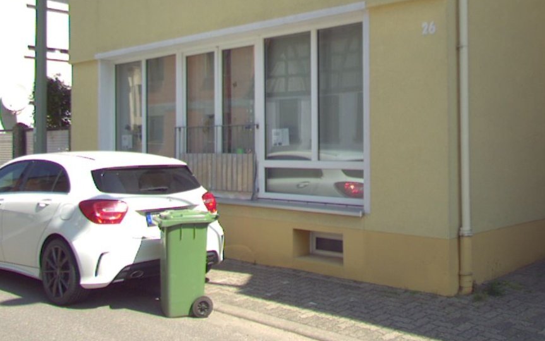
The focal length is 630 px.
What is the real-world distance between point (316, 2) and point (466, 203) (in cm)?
270

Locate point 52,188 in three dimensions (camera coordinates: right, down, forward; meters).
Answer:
(-2.22, 0.17, 6.53)

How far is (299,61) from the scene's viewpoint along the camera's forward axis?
7901 mm

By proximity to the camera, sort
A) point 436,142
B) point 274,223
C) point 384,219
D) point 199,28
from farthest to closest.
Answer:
point 199,28, point 274,223, point 384,219, point 436,142

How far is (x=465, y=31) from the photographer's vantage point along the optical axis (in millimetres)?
5932

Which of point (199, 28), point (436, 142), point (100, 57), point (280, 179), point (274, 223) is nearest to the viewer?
point (436, 142)

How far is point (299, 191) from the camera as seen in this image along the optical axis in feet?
26.3

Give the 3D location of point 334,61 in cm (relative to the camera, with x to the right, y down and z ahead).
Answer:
(74, -126, 742)

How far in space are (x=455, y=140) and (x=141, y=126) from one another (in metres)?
5.94

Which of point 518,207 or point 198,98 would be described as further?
point 198,98

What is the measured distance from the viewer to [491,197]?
641 centimetres

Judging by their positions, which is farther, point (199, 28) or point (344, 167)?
point (199, 28)

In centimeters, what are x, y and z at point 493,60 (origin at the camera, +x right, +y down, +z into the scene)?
(234, -113, 649)

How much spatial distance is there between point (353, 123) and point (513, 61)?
6.23 feet

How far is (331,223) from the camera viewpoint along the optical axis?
7011mm

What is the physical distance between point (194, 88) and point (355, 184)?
9.01 feet

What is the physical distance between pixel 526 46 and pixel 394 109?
1.97 m

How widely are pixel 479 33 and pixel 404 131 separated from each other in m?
1.22

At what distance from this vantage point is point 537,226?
23.8 feet

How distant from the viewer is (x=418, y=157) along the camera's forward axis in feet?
20.3

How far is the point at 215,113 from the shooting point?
879 cm

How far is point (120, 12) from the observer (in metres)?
9.92

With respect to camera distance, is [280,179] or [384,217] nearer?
[384,217]
